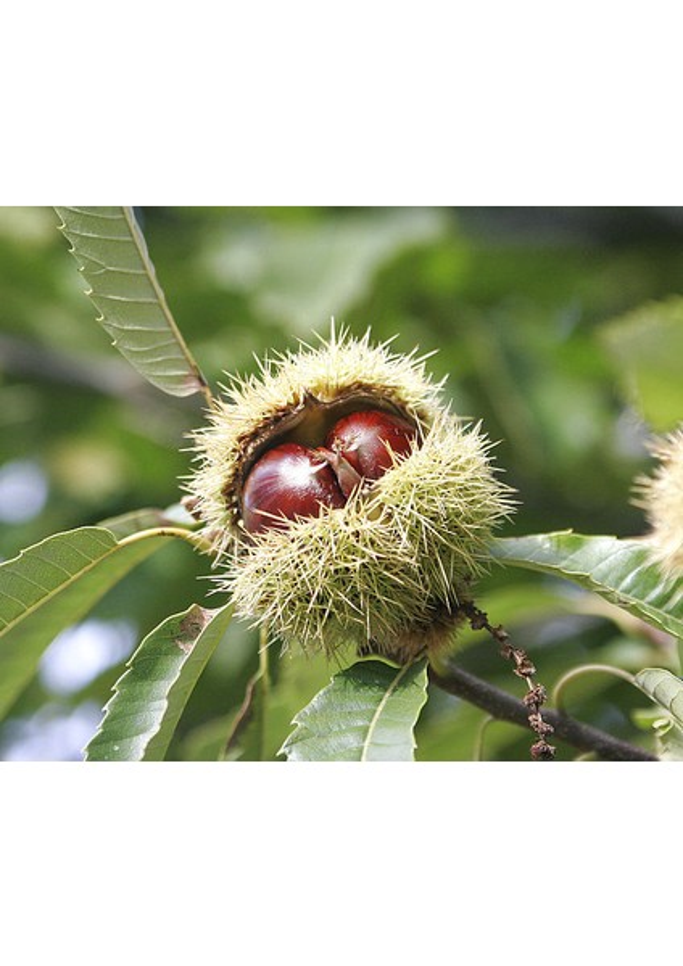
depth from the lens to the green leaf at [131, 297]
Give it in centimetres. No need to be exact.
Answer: Depth: 49 centimetres.
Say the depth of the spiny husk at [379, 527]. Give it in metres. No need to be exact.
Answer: Somewhere near 0.44 metres.
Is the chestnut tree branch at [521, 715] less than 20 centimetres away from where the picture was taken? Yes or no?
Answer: no
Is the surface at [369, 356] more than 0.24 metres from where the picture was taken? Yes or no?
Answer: yes
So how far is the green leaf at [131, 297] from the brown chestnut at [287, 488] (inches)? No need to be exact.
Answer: Approximately 3 inches.
